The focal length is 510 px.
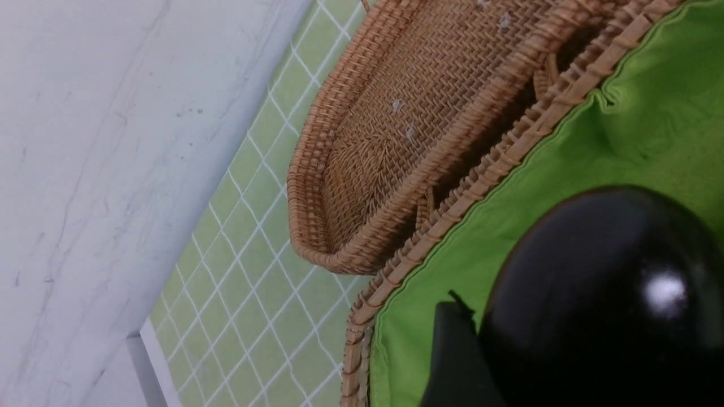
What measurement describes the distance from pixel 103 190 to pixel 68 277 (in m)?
0.12

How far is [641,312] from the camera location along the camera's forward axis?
0.09 metres

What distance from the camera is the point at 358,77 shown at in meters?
0.37

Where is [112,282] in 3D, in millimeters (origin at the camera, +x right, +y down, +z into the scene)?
(-281, 81, 570)

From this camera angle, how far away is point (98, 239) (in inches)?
20.28

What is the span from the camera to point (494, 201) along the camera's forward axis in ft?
0.64

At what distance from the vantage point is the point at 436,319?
0.11m

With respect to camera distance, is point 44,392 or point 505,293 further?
point 44,392

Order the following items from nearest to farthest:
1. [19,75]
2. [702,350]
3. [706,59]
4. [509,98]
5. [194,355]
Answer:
[702,350]
[706,59]
[509,98]
[19,75]
[194,355]

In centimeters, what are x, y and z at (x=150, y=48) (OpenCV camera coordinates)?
(-17.1, -12.8, 40.6)

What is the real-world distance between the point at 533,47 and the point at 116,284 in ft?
1.72

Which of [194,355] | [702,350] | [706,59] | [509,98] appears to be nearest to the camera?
[702,350]

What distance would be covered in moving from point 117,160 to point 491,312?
443 mm

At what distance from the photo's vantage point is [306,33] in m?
0.46

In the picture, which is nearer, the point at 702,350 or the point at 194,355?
the point at 702,350

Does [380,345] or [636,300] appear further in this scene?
[380,345]

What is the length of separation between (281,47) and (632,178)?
35.7 centimetres

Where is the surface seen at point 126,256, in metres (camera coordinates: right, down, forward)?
(-0.258, 0.051, 0.554)

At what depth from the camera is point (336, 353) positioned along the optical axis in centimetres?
39.5

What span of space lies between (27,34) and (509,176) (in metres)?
0.34

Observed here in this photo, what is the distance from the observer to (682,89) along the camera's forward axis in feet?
0.57

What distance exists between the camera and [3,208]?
435mm
